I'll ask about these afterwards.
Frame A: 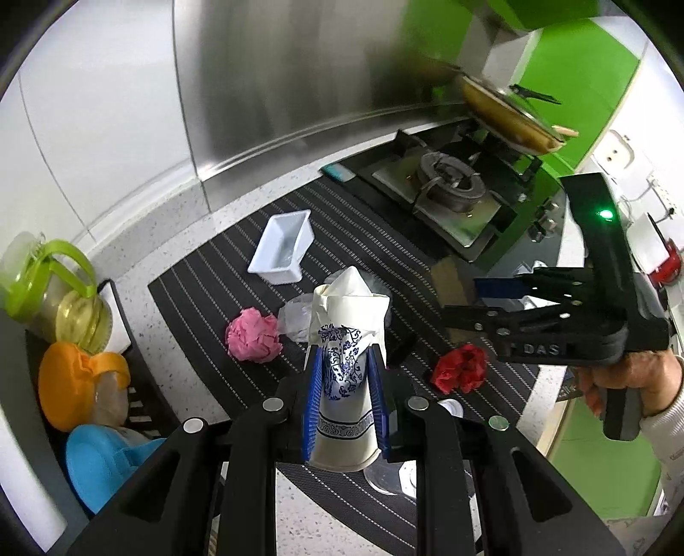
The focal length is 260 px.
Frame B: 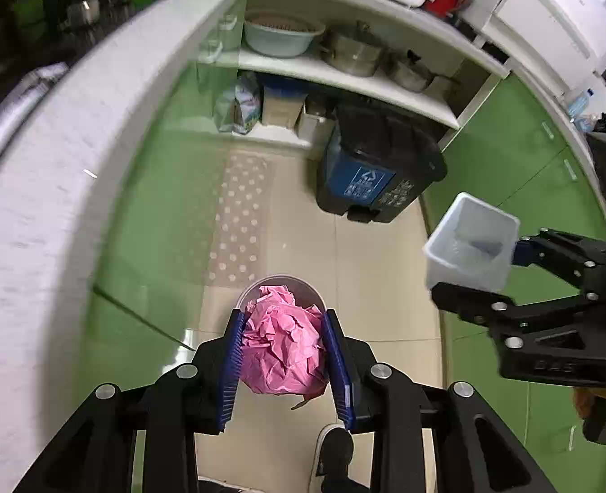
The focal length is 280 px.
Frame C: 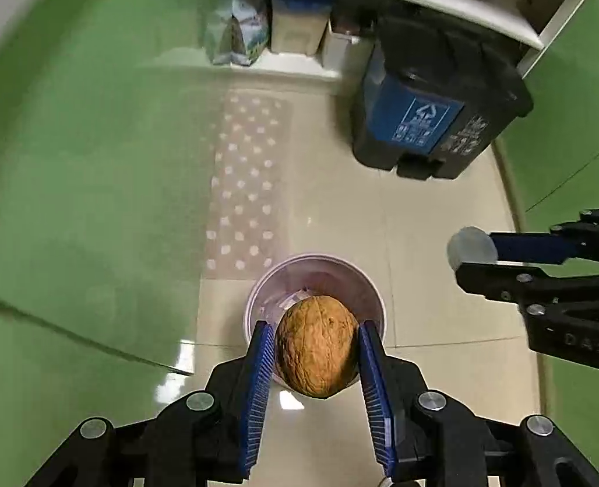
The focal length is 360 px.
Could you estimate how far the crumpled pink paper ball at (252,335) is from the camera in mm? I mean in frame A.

Approximately 212 mm

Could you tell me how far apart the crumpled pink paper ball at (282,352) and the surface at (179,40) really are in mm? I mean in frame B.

Approximately 265 mm

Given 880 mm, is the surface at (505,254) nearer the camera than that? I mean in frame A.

Yes

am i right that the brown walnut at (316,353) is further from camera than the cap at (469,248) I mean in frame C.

No

